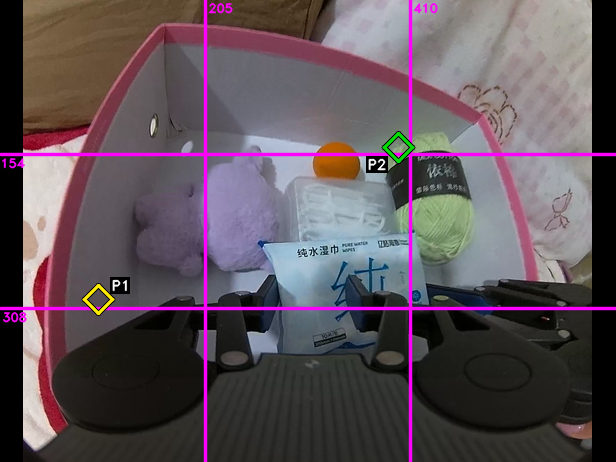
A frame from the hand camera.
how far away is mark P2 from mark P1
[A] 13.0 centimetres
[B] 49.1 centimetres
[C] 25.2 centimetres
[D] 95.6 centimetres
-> C
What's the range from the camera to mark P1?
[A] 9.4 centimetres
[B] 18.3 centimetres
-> A
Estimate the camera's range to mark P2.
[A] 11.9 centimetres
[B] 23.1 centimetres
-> B
